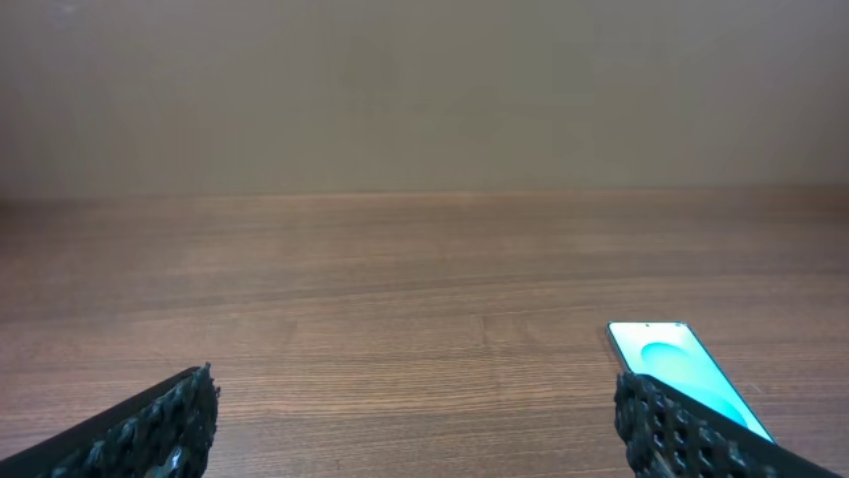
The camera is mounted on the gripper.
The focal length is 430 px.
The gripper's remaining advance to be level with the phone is 0.193 m.
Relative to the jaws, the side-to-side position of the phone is 0.186 m right.
